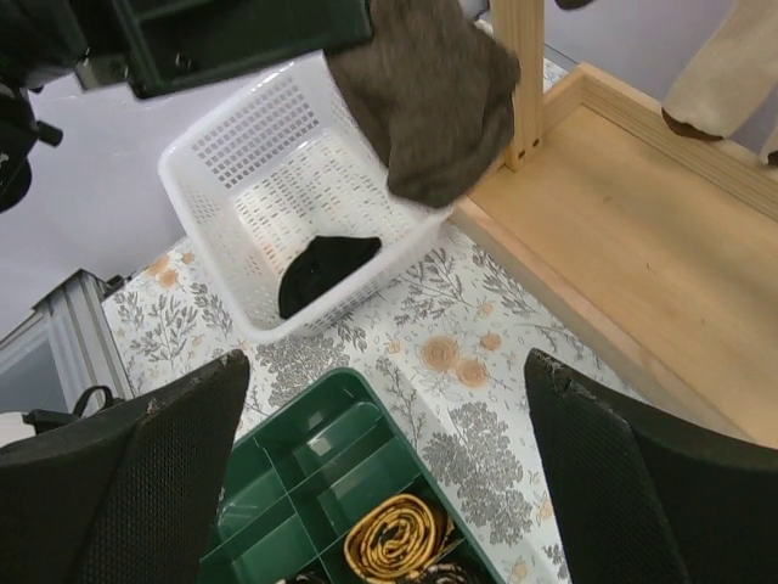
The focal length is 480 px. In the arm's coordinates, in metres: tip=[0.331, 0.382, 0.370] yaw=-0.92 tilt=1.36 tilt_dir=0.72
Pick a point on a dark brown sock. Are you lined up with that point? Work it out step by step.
Dark brown sock: at (426, 90)
Going straight down, the gripper lands at: (489, 482)
Offset right in the image ≈ 0.023 m, ignoring height (the point only appears left of the landing spot because of the viewpoint)
Offset up in the image ≈ 0.073 m
Image right, in the arm's axes = (cos(yaw), sin(yaw)) = (cos(-0.92), sin(-0.92)) = (0.606, -0.796)
Image up, in the arm's axes = (-sin(yaw), cos(yaw)) = (0.796, 0.606)
Move = offset right · image right + offset up · image up = 0.023 · (0.606, -0.796) + 0.073 · (0.796, 0.606) = (0.072, 0.026) m
Goal = tip + move = (0.331, 0.382) + (0.072, 0.026) = (0.403, 0.408) m
Distance to move = √(0.072² + 0.026²) = 0.077 m
Lined up (within 0.02 m)? 0.077 ≥ 0.02, so no
